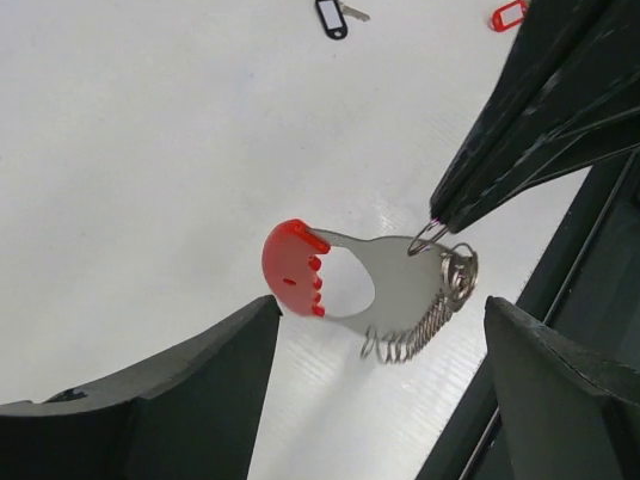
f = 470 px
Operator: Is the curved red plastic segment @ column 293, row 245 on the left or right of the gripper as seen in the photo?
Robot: Left.
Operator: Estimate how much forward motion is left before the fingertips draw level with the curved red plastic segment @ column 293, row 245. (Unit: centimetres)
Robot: About 4.3 centimetres.
